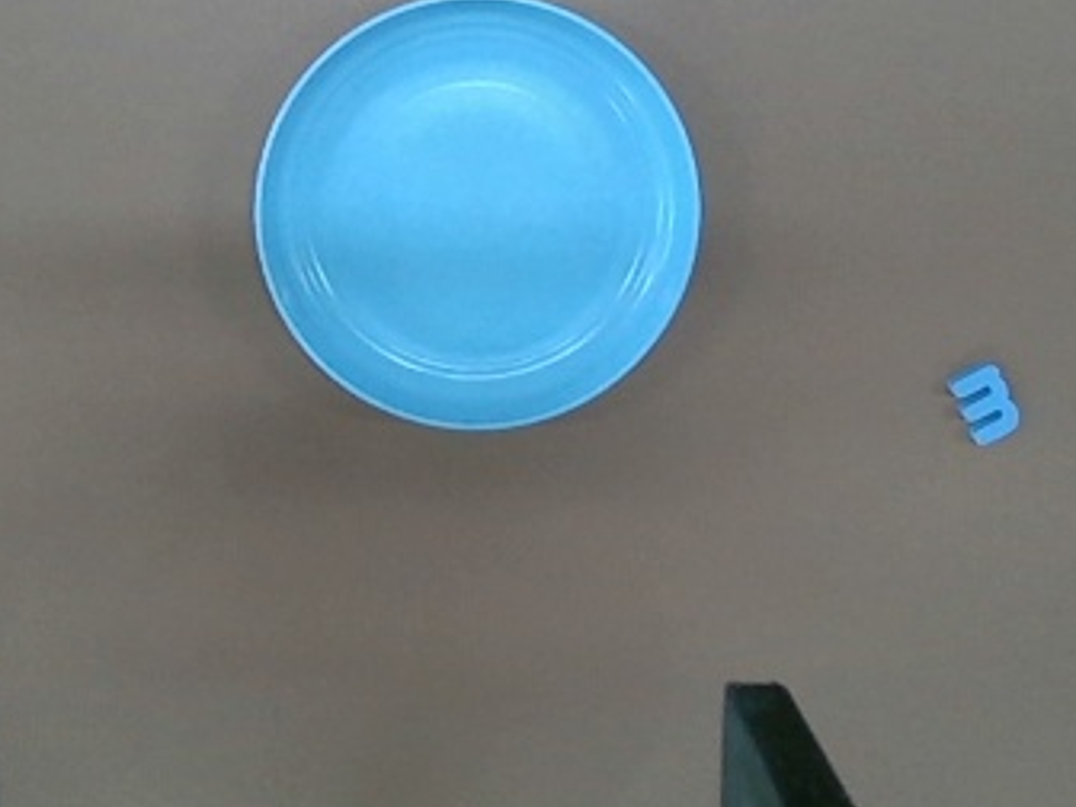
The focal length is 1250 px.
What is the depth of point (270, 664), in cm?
61.7
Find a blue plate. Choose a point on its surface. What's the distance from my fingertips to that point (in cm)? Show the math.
Where the fingertips would meet: pixel (361, 710), depth ≈ 16.4 cm
Blue plate: pixel (478, 212), depth ≈ 57.0 cm
Forward = object depth - fingertip depth = 57.0 - 16.4 = 40.6 cm
Right of the fingertips ≈ 2.8 cm
Down from the fingertips ≈ -7.5 cm
Straight-line distance = √(forward² + right² + down²) = √(40.6² + 2.8² + (-7.5)²) = 41.4 cm
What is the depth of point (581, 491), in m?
0.602
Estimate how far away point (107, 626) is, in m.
0.613
